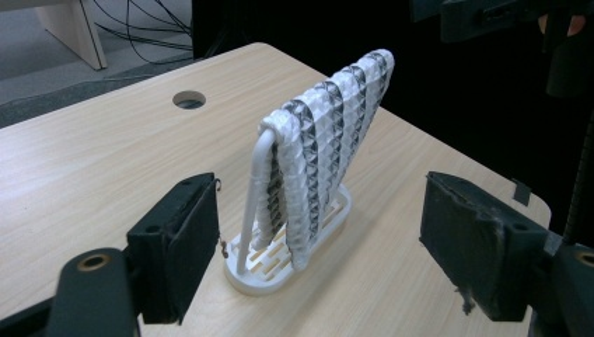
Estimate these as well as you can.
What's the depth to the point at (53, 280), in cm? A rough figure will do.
27 cm
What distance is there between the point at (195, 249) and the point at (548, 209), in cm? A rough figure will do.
53 cm
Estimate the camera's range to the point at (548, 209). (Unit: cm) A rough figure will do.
44 cm
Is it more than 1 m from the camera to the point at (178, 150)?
No
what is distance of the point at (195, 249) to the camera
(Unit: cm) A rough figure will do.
8 cm
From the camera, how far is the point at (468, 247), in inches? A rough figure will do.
3 in
